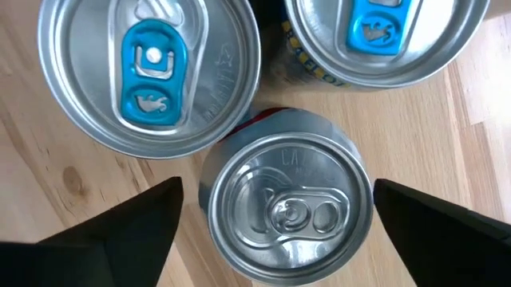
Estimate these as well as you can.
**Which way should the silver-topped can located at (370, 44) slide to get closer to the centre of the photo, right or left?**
left

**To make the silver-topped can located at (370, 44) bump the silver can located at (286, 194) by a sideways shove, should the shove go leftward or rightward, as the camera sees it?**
leftward

